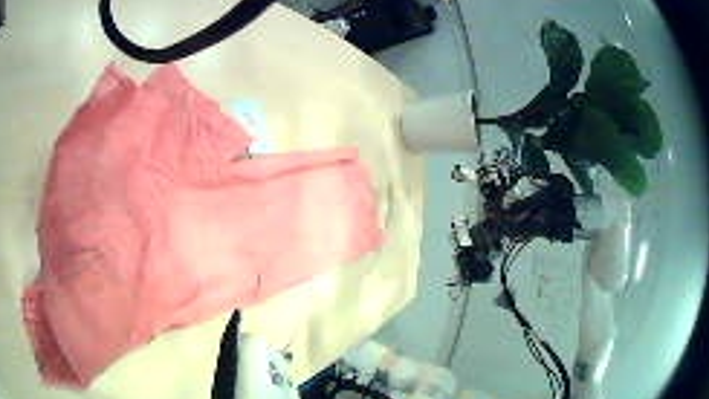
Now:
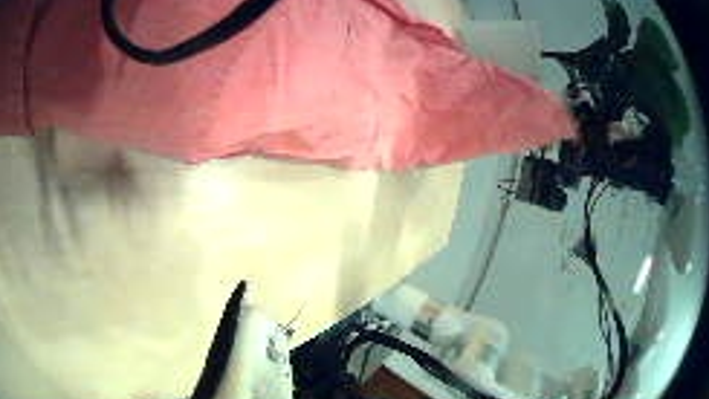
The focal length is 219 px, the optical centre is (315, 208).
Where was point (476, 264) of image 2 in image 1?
[456, 301]
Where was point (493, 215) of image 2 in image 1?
hidden
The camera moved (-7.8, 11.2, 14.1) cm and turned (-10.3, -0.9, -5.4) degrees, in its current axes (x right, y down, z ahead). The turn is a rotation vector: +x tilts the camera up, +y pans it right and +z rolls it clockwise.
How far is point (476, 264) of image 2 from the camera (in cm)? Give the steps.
Match in image 1: (456, 301)
Lens distortion: too large to triangulate
Estimated depth ≈ 98.3 cm
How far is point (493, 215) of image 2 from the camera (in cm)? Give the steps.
Match in image 1: hidden, so can't triangulate
Estimated depth ≈ 89.2 cm
